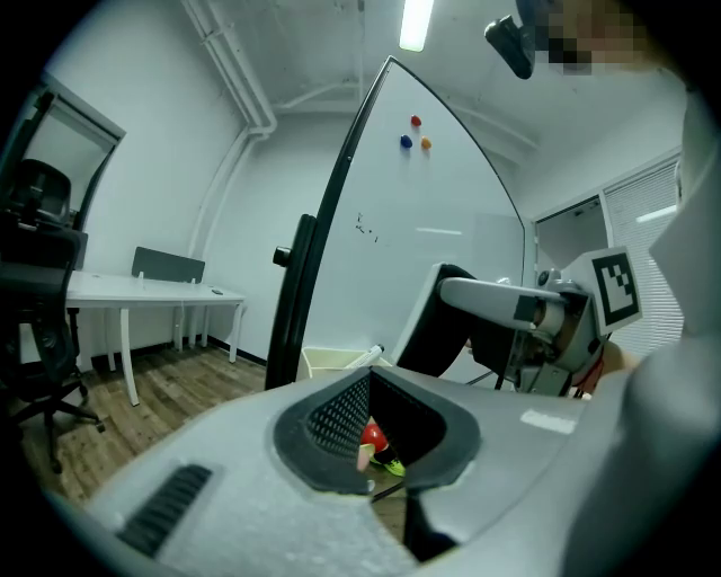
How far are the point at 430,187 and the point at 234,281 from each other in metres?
2.067

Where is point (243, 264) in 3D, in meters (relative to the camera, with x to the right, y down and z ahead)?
(-1.328, -0.235, 1.641)

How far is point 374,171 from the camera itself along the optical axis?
25.0 centimetres

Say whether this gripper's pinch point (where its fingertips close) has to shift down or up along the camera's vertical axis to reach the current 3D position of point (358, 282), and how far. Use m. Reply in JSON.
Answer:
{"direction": "up", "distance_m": 0.058}

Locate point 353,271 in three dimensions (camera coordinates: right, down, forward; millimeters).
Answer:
(-16, -21, 246)

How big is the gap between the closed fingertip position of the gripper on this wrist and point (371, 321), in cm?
15.8

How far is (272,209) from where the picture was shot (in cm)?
165.9

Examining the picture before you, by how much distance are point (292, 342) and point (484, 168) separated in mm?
816

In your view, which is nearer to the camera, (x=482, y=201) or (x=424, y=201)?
(x=424, y=201)

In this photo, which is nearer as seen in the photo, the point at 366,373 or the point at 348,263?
the point at 366,373

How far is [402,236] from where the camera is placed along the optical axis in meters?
0.288

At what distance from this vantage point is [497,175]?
574 millimetres

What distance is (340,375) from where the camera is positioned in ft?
0.304

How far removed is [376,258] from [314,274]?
0.101 m

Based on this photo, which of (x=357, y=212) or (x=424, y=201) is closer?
(x=357, y=212)

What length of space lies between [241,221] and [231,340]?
4.468ft

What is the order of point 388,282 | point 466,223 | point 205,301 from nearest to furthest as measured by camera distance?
1. point 388,282
2. point 466,223
3. point 205,301

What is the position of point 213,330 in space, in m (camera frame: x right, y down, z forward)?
(-1.791, 0.538, 1.596)

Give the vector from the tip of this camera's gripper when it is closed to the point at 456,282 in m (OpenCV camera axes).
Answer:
(0.068, -0.056, 0.020)

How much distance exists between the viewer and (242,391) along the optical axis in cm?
118.4

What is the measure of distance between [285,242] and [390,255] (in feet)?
5.589

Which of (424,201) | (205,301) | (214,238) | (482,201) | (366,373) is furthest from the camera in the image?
(214,238)

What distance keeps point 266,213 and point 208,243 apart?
80.7 cm

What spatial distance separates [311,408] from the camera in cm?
5.6

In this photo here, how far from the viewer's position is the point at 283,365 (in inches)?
7.64

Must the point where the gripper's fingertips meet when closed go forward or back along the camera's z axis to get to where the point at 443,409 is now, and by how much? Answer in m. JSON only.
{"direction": "back", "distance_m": 0.053}

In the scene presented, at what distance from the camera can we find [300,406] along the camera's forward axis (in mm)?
57
